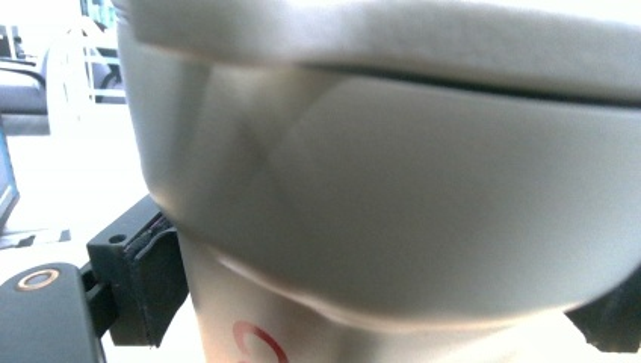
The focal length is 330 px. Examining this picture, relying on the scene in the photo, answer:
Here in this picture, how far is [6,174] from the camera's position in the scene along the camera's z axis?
1.52 m

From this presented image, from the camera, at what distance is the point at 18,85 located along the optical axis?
8.245ft
